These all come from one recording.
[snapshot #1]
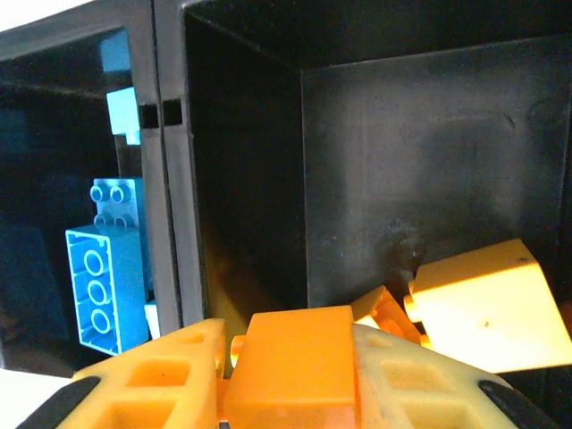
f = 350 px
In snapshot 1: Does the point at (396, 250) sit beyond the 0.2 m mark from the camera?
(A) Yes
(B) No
B
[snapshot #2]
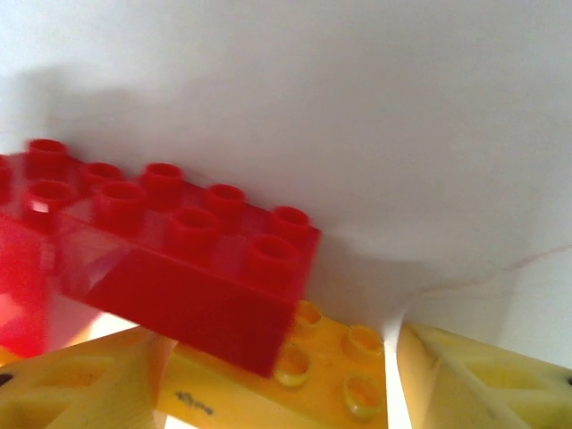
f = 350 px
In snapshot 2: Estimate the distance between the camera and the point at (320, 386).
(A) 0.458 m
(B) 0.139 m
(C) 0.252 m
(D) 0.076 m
D
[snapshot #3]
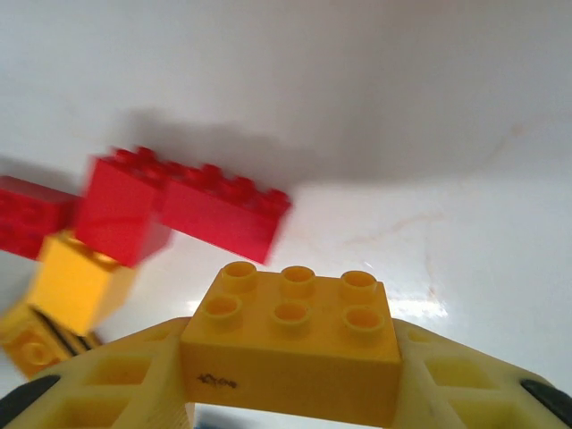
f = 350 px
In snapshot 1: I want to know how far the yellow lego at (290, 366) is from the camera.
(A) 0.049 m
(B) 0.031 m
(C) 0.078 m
C
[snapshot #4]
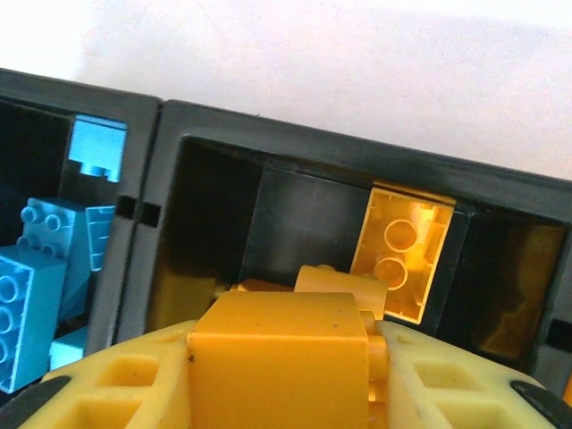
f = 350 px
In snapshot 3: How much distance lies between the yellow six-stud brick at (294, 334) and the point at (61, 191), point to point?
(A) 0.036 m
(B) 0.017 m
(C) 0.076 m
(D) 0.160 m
D
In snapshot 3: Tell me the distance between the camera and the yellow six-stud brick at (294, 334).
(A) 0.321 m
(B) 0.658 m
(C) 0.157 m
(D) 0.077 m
D
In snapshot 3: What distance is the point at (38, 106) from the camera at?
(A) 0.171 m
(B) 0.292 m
A
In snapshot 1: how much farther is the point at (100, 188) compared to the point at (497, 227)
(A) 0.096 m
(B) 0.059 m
B
